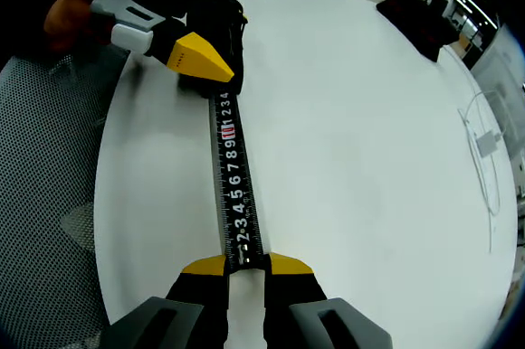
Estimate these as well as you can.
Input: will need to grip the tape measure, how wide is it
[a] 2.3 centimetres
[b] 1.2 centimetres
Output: [a] 2.3 centimetres
